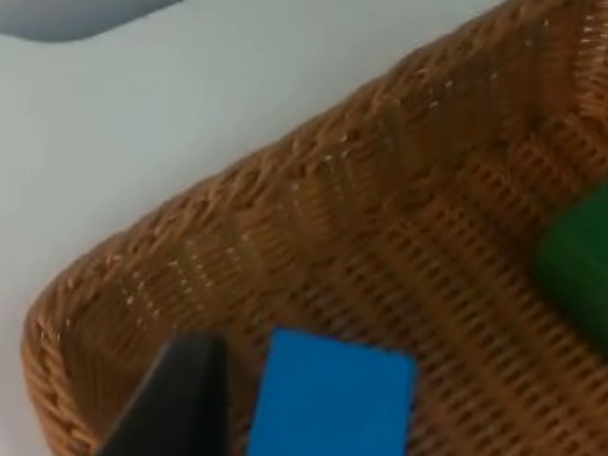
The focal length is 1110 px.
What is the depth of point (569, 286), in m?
0.42
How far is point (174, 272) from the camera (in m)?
0.41
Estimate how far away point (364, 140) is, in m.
0.43
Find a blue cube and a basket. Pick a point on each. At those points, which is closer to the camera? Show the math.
Blue cube: at (328, 424), depth ≈ 36.5 cm
Basket: at (306, 163), depth ≈ 41.7 cm
Compare the depths: 36.5 < 41.7
Closer: blue cube
